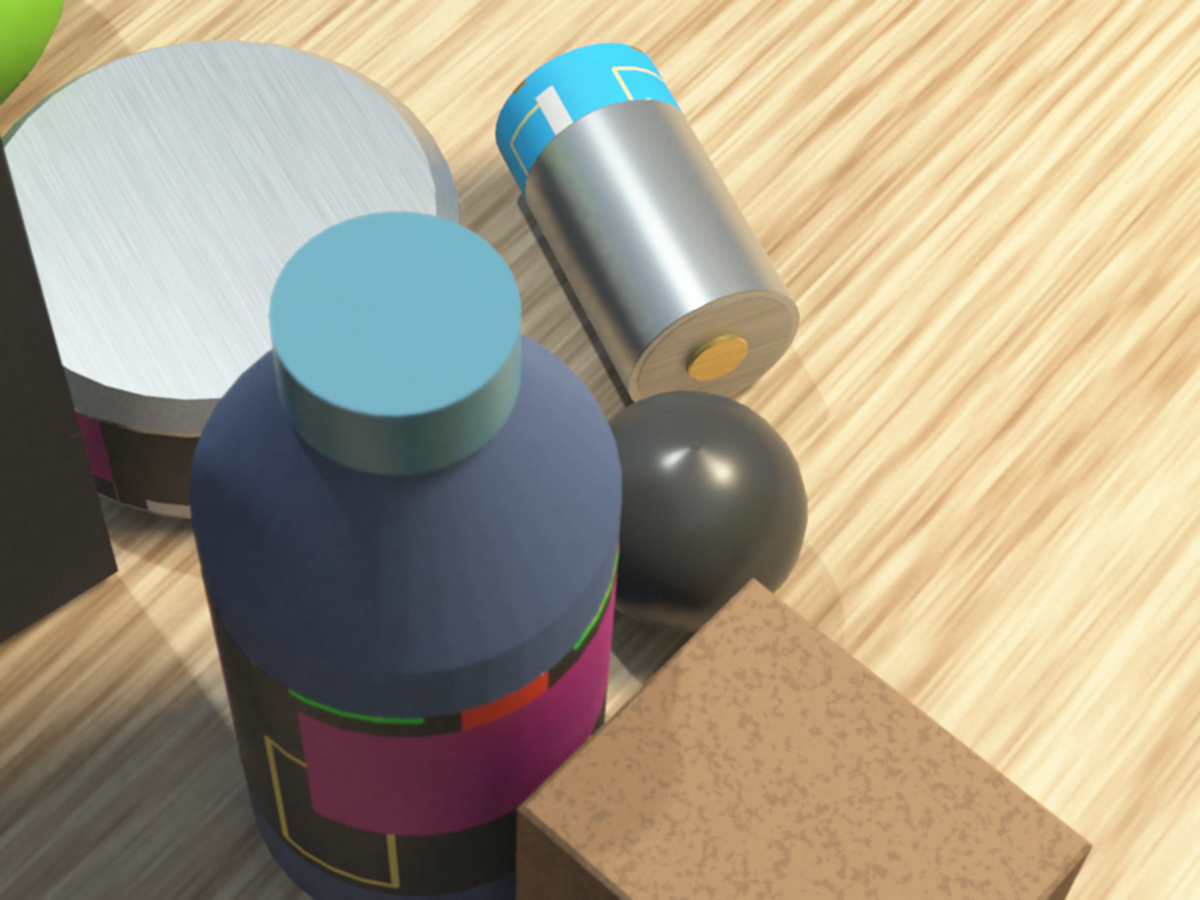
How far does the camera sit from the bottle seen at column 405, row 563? Around 29.7 cm
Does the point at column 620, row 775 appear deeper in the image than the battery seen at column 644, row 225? Nope
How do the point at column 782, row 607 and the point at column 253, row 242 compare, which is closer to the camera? The point at column 782, row 607
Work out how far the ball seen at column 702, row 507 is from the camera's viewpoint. Around 37.7 cm
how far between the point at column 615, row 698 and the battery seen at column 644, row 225 Around 8.1 cm
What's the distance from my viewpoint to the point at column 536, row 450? Around 30.2 cm
